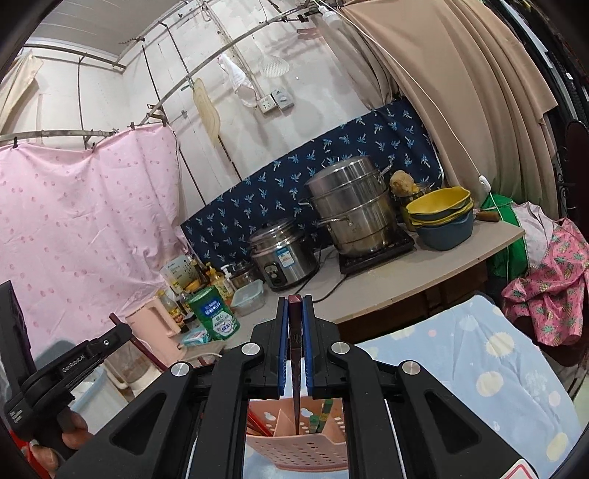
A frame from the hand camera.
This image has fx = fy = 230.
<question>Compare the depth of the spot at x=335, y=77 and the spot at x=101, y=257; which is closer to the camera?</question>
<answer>The spot at x=101, y=257</answer>
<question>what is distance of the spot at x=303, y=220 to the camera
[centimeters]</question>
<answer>~113.4 cm</answer>
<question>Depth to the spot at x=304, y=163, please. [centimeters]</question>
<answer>~103.7 cm</answer>
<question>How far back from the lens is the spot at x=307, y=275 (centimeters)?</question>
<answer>~95.0 cm</answer>
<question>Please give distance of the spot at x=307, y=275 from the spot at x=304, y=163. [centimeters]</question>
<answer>~52.5 cm</answer>
